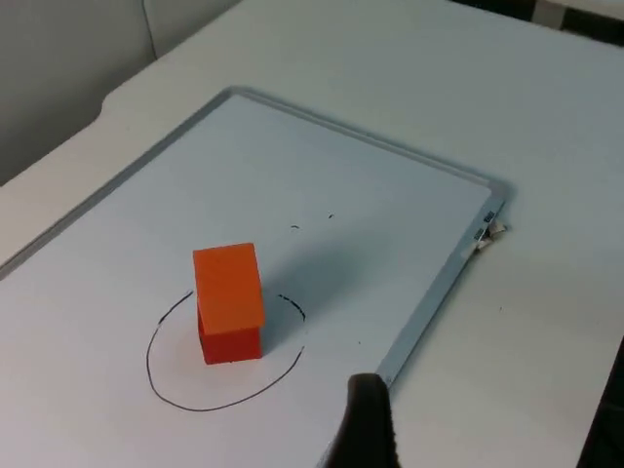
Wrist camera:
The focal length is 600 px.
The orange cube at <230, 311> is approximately 4.8 cm in width.
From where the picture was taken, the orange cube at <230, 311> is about 46.7 cm away.
